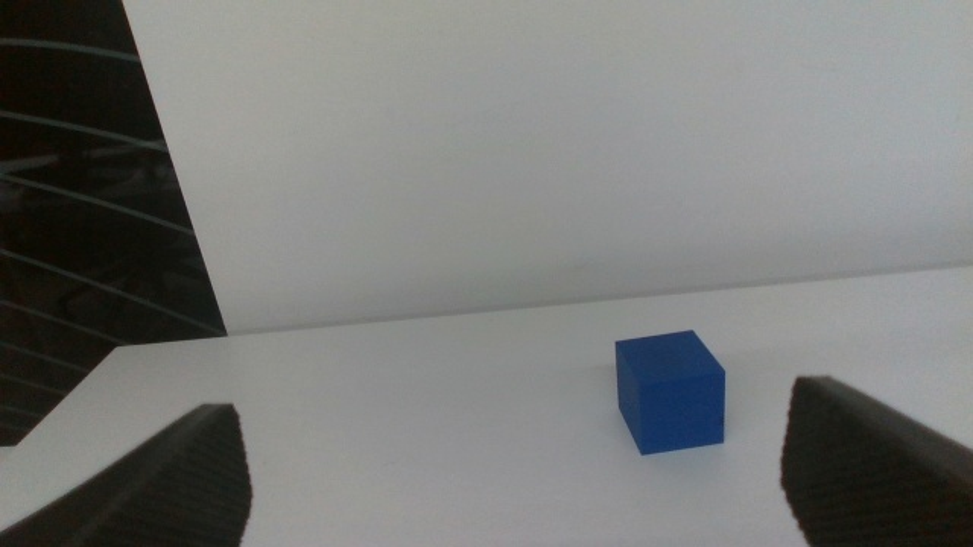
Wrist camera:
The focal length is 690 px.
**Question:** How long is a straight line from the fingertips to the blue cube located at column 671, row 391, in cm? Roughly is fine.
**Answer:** 29 cm

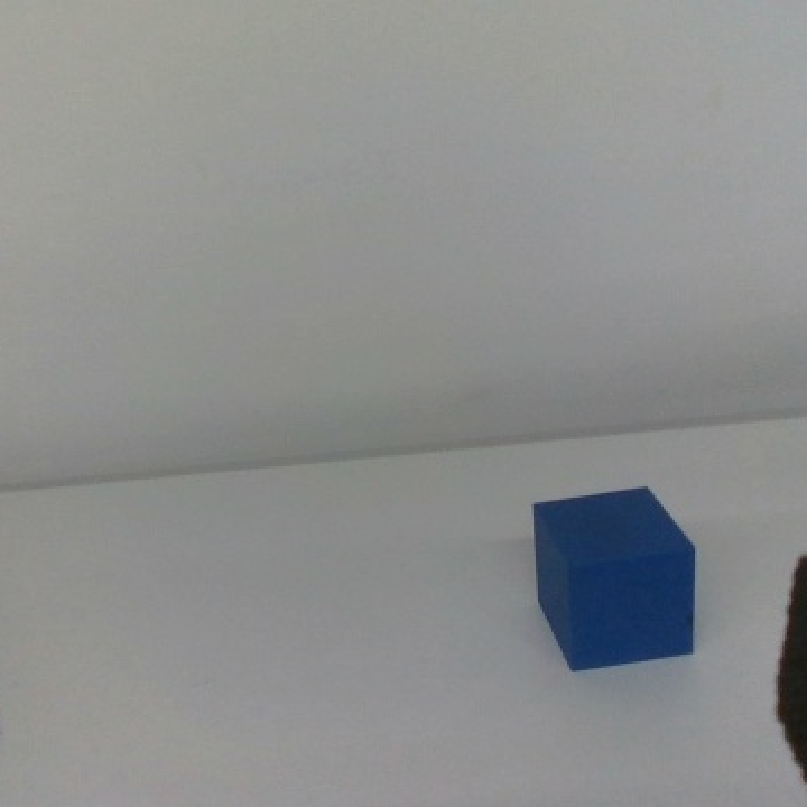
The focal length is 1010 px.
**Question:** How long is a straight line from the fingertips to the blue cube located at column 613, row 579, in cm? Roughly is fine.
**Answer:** 29 cm

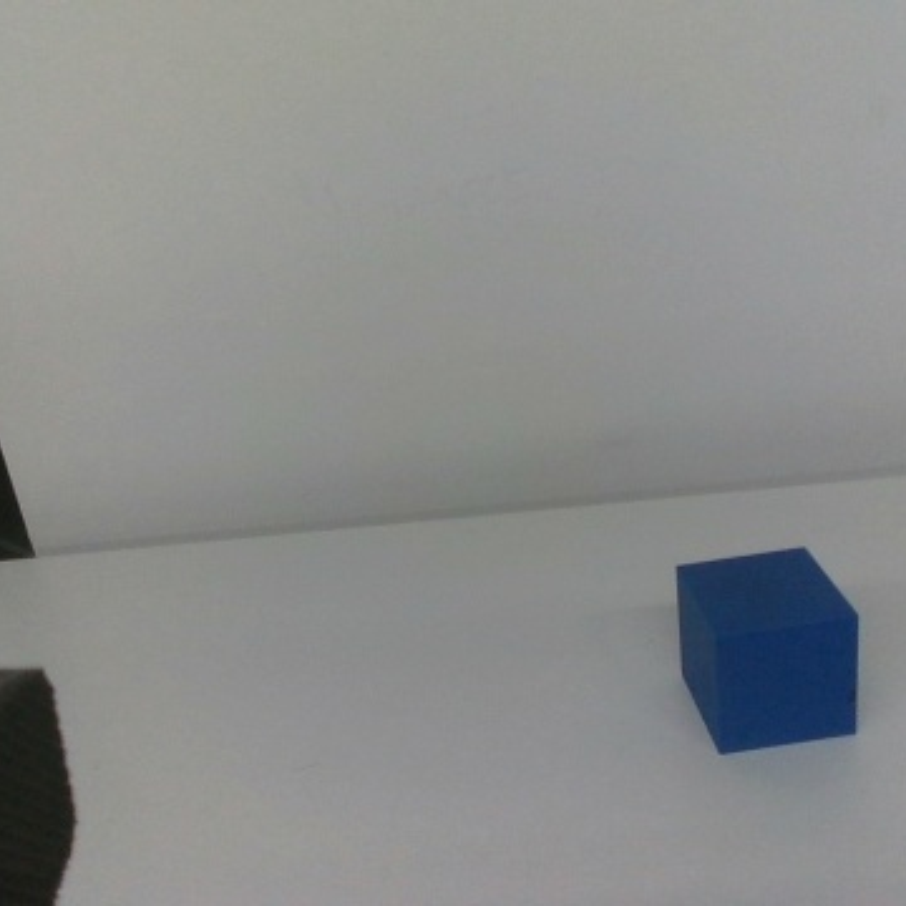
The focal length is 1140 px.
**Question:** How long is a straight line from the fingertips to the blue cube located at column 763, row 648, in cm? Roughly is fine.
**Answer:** 29 cm

